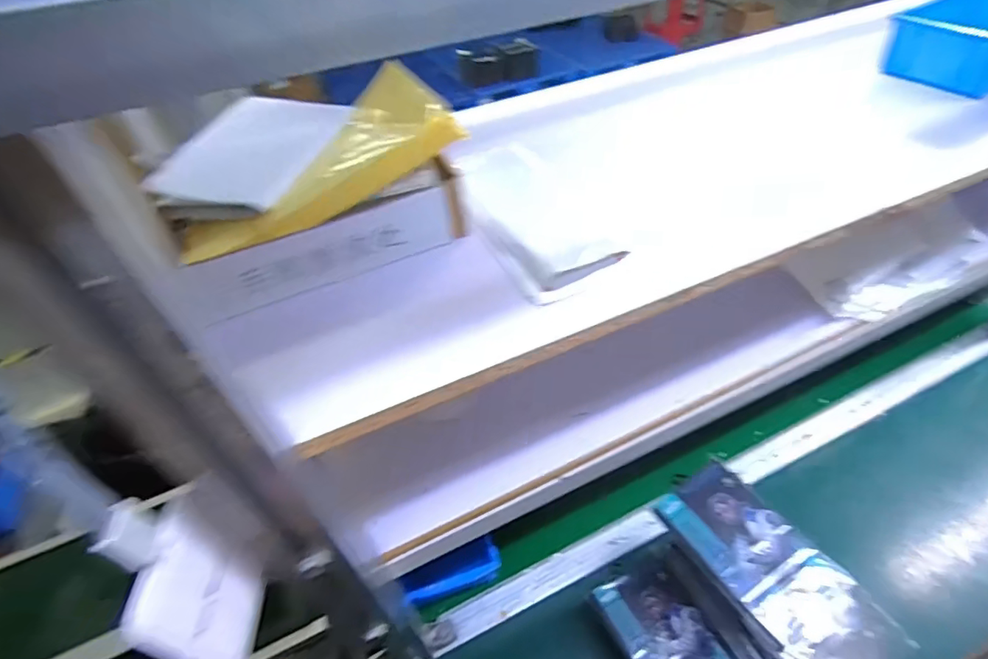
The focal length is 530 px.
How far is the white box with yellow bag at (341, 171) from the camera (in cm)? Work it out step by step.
Edge pixels: (183, 229), (460, 201)
Real size ≈ 23.3 cm
Size in the image = sqrt((460 - 183)^2 + (229 - 201)^2) = 278 px
Distance from the camera = focal length * real size / size in the image = 530 * 23.3 / 278 = 44.4 cm
